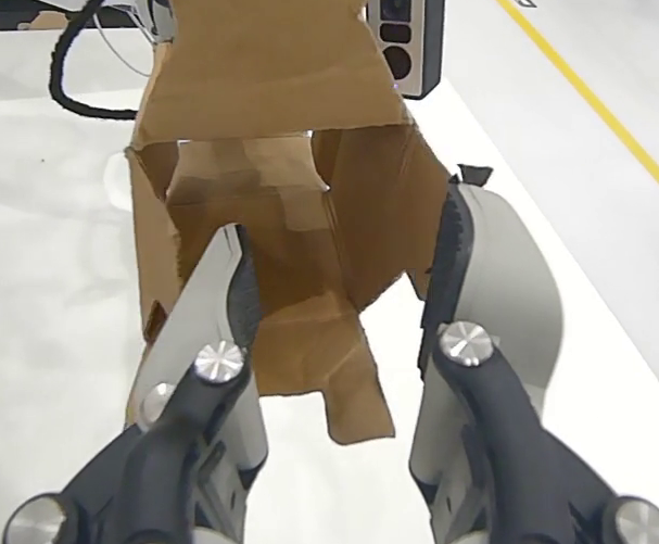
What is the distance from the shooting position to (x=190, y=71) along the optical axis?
11.9 centimetres

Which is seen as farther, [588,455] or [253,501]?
[588,455]

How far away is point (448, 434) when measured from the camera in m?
0.086

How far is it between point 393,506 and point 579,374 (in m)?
0.237

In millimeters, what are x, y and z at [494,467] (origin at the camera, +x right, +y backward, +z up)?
(22, -71, -27)

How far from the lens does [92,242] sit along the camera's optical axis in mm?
468

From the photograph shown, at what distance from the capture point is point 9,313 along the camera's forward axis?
0.421m

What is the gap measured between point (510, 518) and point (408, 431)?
1.304 ft

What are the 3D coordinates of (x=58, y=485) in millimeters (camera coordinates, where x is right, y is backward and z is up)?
(-187, -371, -145)

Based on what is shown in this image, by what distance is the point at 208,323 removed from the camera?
0.099 metres

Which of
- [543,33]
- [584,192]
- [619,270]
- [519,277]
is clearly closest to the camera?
[519,277]

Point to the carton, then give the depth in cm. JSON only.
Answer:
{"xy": [275, 36], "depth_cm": 11.5}

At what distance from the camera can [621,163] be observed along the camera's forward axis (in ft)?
6.228

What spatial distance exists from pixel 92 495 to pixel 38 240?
0.442 m

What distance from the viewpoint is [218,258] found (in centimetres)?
11.3

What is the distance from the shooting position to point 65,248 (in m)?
0.460

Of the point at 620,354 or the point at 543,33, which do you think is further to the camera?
the point at 543,33

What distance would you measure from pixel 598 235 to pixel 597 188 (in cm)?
24.0
